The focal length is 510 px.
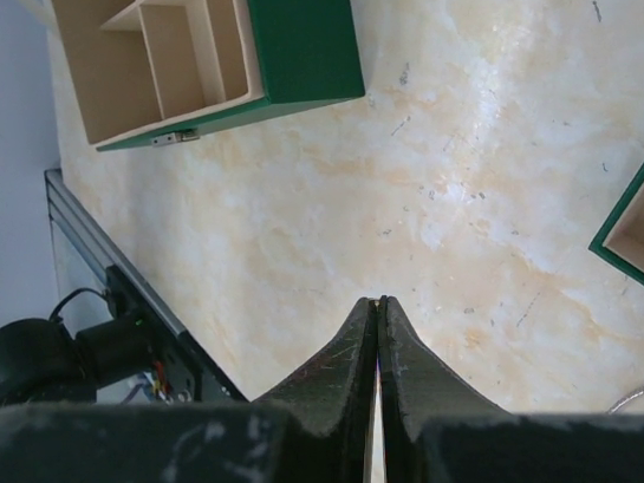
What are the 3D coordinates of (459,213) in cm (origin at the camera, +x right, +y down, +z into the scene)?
(6.4, -1.3, 23.2)

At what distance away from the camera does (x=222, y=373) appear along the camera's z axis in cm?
48.2

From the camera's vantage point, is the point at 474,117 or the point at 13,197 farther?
the point at 13,197

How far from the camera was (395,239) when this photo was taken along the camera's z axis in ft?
0.878

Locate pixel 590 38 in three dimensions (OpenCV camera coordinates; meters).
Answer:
(0.095, -0.072, 0.168)

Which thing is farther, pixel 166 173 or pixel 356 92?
pixel 166 173

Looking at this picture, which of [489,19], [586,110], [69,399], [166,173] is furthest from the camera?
[69,399]

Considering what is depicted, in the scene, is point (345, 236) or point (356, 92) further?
point (345, 236)

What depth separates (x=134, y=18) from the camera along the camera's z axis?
1.221 feet

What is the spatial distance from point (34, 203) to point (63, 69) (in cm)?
24.3

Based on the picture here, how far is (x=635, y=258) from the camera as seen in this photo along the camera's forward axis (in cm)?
15.7

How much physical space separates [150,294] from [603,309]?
465 mm

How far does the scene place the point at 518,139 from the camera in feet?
0.654

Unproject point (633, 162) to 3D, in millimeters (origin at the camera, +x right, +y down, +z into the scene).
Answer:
(110, -28, 167)

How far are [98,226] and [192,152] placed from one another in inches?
11.22

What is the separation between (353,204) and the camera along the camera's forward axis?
0.286m

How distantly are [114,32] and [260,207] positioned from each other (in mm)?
178

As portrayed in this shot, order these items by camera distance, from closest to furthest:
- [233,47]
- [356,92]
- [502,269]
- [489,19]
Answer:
1. [489,19]
2. [502,269]
3. [356,92]
4. [233,47]

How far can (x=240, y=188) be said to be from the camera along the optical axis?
0.373 m

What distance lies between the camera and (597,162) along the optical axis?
0.177 metres

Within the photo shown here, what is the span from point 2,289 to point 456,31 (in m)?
0.798

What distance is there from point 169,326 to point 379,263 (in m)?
0.315

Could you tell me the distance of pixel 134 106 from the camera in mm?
412
